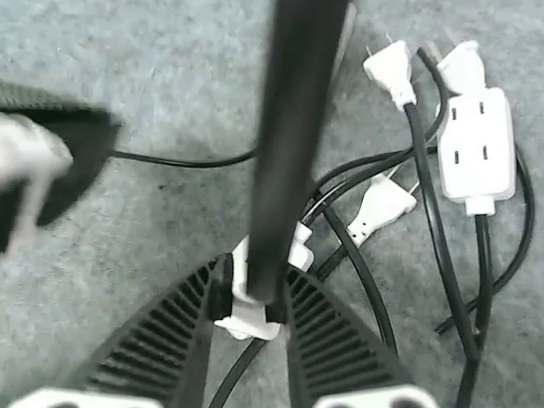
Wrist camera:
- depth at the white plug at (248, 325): 133 mm
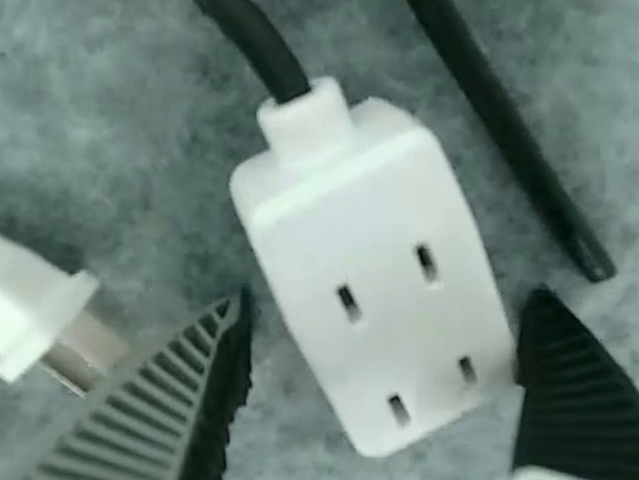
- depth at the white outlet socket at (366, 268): 95 mm
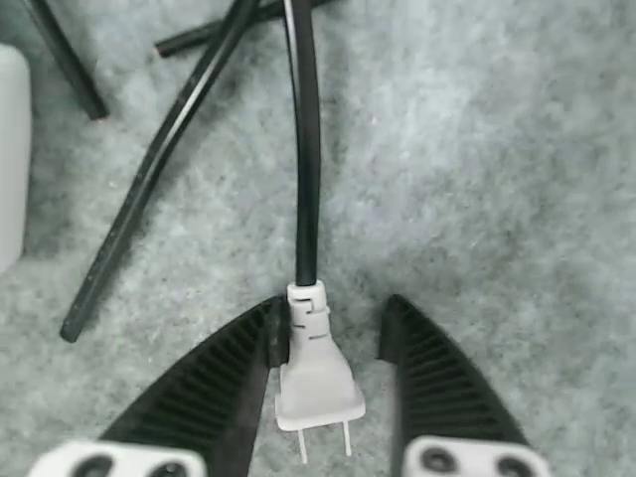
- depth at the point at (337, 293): 127 mm
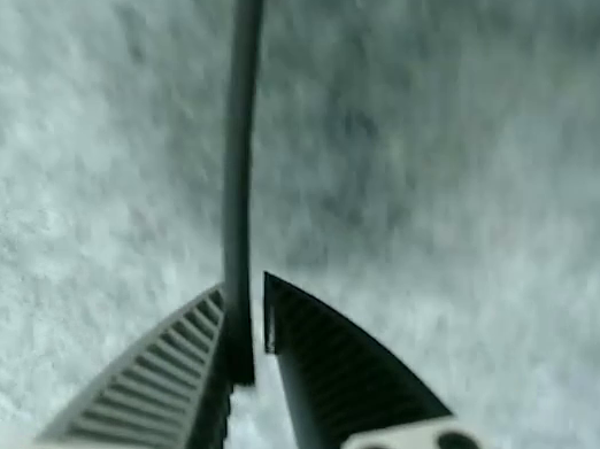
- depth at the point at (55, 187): 132 mm
